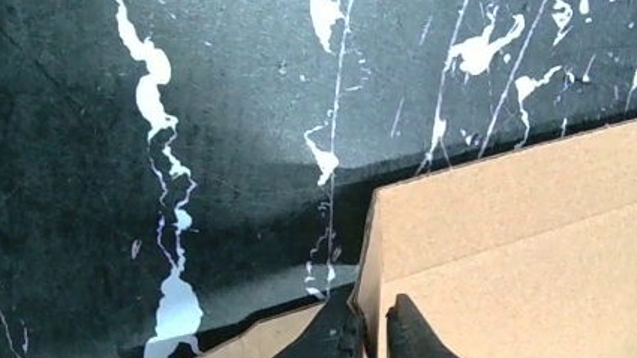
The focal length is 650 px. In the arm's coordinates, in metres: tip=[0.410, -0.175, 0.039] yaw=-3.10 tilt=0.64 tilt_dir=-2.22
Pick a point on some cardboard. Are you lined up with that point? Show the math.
Cardboard: pixel (598, 256)
Where the gripper would land if it went straight down: (337, 268)
Error right in the picture ≈ 0.089 m
Error up in the picture ≈ -0.015 m
Picture right, in the arm's axes = (cos(yaw), sin(yaw)) = (cos(-3.10), sin(-3.10)) = (-0.999, -0.042)
Picture up, in the arm's axes = (-sin(yaw), cos(yaw)) = (0.042, -0.999)
Move = error right × picture right + error up × picture up = 0.089 × (-0.999, -0.042) + (-0.015) × (0.042, -0.999) = (-0.090, 0.011) m
Target = tip + move = (0.410, -0.175) + (-0.090, 0.011) = (0.320, -0.164) m
Length of the move = √((-0.090)² + 0.011²) = 0.091 m
Lined up (within 0.02 m)? 0.091 ≥ 0.02, so no
